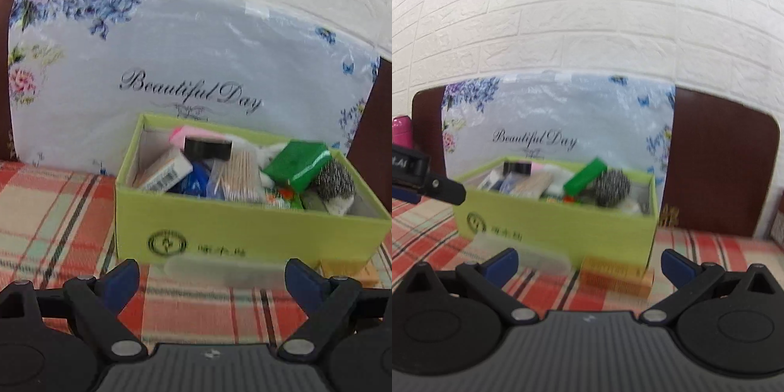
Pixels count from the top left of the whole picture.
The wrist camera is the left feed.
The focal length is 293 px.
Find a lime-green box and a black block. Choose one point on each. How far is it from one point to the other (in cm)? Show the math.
Lime-green box: at (247, 233), depth ≈ 25.3 cm
Black block: at (208, 149), depth ≈ 27.7 cm
Gap in the image plane ≈ 8.4 cm
Depth gap = 27.7 - 25.3 = 2.4 cm
Straight-line distance = √(gap in the image plane² + depth gap²) = √(8.4² + 2.4²) = 8.7 cm
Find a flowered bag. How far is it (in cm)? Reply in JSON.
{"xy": [177, 60], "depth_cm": 31.1}
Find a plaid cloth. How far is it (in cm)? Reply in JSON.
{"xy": [0, 225], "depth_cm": 25.5}
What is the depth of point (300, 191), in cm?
29.1
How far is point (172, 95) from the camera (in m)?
0.335
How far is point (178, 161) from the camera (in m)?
0.264
